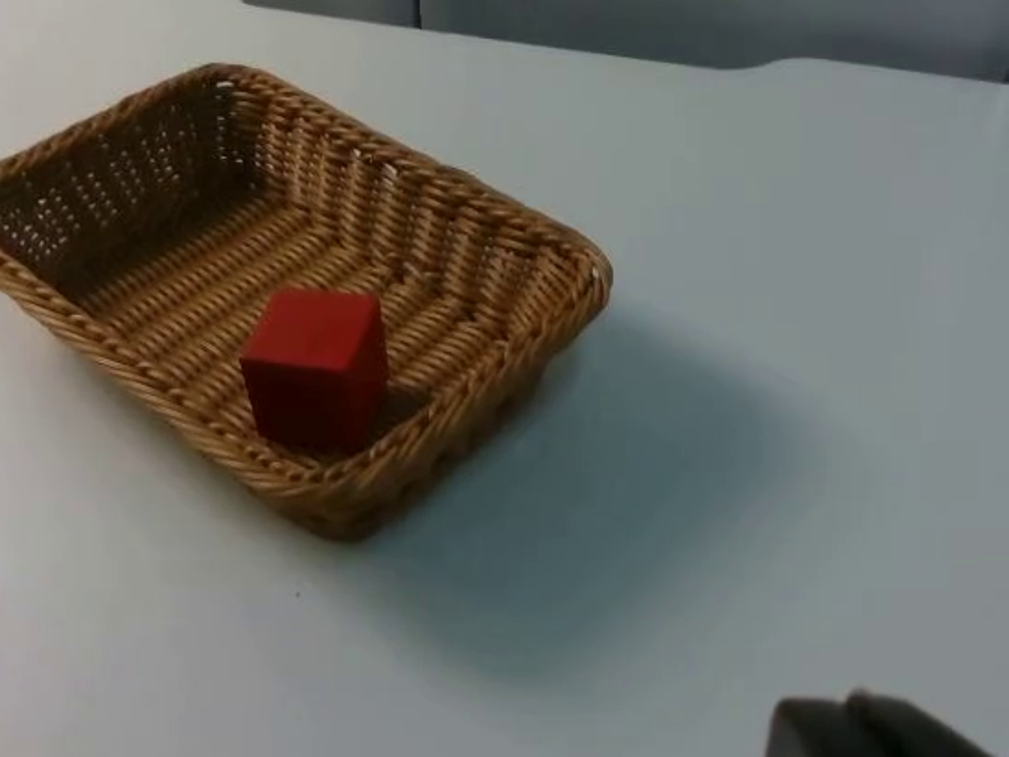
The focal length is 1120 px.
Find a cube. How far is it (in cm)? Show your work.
Pixel: (315, 367)
Endpoints: (313, 290), (313, 454)
Size in pixels = 454 - 290 = 164 px
True size ≈ 7.4 cm
Depth = focal length * true size / size in pixels = 1120 * 7.4 / 164 = 50.5 cm
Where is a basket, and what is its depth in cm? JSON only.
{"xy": [437, 186], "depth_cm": 55.1}
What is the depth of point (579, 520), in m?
0.488
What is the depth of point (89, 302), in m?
0.587
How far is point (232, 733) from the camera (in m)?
0.428
